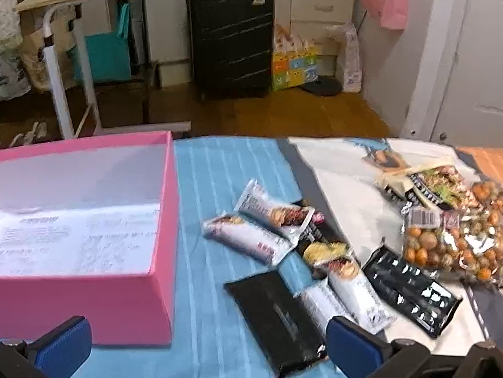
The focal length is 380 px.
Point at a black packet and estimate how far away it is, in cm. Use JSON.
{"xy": [277, 324], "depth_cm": 35.3}
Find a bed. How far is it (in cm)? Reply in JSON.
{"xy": [216, 183], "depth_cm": 52.3}
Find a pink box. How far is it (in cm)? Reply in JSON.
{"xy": [41, 243], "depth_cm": 45.0}
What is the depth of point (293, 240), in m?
0.425
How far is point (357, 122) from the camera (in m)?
1.505
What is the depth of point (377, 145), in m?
0.609
